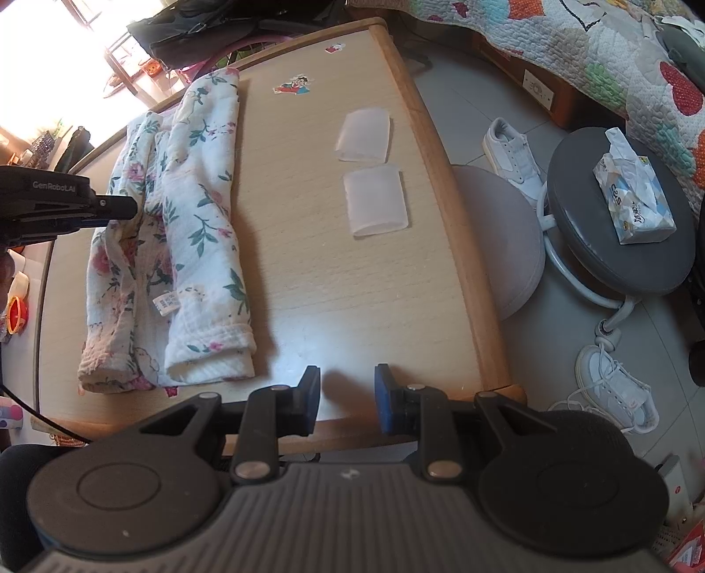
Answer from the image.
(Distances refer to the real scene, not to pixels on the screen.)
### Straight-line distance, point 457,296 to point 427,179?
About 8 centimeters.

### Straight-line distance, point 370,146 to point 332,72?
About 11 centimeters.

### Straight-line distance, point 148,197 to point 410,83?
About 25 centimeters.

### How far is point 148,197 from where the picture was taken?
Roughly 25 centimeters.

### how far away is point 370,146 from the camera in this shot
22 centimeters.

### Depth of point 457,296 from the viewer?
It's roughly 18 centimeters from the lens.

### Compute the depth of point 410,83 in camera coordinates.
That's 23 centimeters.

